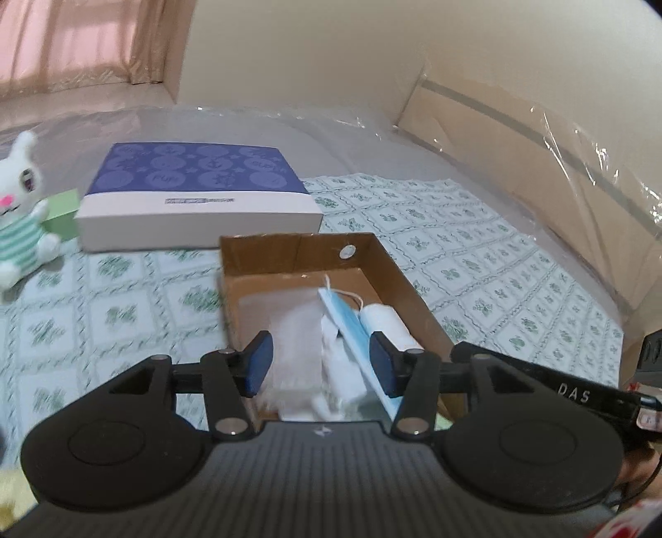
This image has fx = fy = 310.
How far back from the lens is the point at [519, 133]? [cm] Just the number. -> 111.7
Along the viewing direction, how far away is the cardboard box at [389, 265]? [cm] Just the number. -> 39.7
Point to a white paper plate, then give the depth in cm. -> White paper plate not visible
